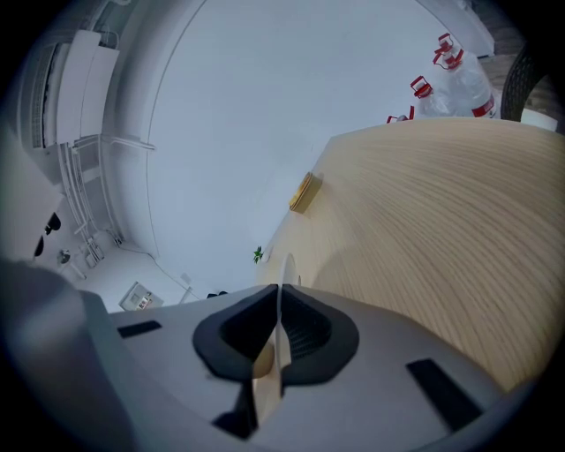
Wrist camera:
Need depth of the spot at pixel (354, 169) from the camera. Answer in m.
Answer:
0.28 m
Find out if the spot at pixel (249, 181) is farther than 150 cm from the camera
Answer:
no
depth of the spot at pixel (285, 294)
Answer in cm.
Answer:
10 cm
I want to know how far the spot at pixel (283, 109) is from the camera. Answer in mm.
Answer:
642 mm
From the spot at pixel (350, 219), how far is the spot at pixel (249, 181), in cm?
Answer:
81 cm
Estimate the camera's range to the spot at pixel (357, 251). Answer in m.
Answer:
0.17 m
